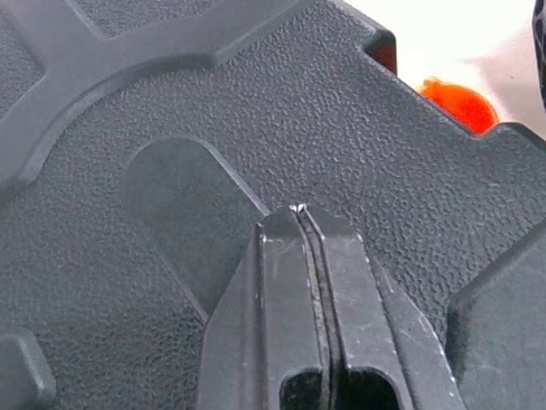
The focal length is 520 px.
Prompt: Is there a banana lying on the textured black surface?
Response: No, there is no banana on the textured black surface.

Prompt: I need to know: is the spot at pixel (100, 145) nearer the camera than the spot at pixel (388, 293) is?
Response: nope

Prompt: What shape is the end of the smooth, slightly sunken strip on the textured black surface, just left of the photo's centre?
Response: The end of the strip is rounded, like a half circle.

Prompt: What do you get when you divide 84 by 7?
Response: Dividing 84 by 7 gives 12.

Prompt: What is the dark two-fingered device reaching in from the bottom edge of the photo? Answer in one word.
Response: Gripper

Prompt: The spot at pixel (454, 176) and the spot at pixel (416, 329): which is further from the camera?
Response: the spot at pixel (454, 176)

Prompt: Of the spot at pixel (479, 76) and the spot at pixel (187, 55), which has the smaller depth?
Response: the spot at pixel (187, 55)

